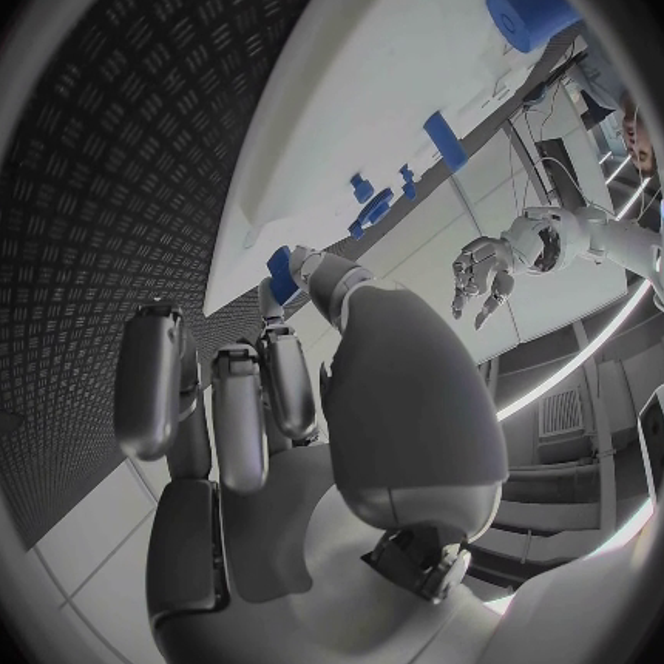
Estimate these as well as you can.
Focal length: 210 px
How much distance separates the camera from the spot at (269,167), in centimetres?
7.0 cm
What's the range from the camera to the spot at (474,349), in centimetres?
142.5 cm
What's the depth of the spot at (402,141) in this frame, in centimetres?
12.5 cm
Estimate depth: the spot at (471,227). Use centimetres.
121.9 cm
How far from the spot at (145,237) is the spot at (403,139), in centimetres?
16.8 cm
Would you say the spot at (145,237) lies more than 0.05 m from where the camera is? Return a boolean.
true
